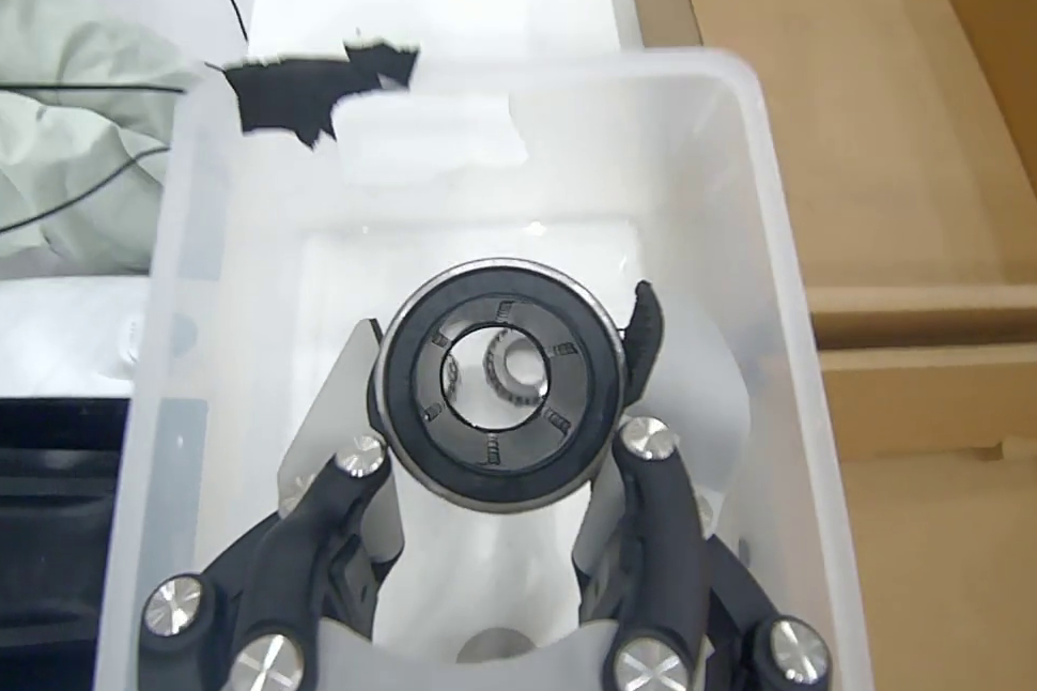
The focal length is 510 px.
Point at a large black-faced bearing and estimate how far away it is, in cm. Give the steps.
Position in the image: (529, 464)
Endpoints: (457, 502), (540, 264)
Size in pixels = √((540 - 457)² + (502 - 264)²) = 252 px
True size ≈ 5.2 cm
Depth = focal length × true size / size in pixels = 510 × 5.2 / 252 = 10.5 cm
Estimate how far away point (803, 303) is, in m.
0.141
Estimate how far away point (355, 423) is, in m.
0.100
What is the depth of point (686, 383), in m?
0.094
